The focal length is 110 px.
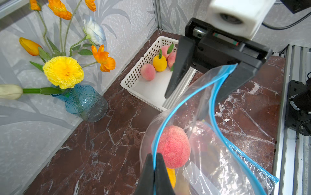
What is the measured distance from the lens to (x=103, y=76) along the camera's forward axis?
0.581 m

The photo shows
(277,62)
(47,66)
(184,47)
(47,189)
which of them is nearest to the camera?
(184,47)

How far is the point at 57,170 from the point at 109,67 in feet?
1.489

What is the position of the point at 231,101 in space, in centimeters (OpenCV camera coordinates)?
(31.5, 1.6, 44.9)

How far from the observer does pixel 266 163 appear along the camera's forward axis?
1.118 ft

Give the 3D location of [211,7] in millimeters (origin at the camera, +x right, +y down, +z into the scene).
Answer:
(46, -68, 89)

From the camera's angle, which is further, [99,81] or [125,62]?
[125,62]

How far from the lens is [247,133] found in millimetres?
386

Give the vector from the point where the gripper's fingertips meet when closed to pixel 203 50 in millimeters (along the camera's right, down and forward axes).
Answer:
(66, -109, 53)

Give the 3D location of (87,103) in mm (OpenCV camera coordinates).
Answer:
(-261, 24, 421)

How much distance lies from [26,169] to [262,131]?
2.920 ft

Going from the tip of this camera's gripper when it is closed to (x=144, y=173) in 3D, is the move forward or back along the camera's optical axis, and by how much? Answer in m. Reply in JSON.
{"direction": "back", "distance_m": 0.023}

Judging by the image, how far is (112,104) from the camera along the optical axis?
536 millimetres

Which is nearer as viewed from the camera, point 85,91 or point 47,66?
point 47,66

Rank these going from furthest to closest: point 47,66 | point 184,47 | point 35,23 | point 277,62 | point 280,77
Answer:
point 277,62
point 280,77
point 35,23
point 47,66
point 184,47

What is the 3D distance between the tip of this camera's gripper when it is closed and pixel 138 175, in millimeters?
354

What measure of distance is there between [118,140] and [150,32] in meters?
0.689

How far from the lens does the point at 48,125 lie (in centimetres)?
43.8

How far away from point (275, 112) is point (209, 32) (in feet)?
1.563

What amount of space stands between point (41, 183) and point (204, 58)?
0.675 metres

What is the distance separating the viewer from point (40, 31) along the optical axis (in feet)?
1.094

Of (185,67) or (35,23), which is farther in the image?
(35,23)

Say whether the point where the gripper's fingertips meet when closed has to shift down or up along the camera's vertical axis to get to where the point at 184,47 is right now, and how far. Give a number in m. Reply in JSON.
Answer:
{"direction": "up", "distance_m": 0.113}

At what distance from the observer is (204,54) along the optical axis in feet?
0.496

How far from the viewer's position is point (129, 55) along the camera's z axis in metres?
0.686

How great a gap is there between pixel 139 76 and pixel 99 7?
310 millimetres

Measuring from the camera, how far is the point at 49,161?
45.1cm
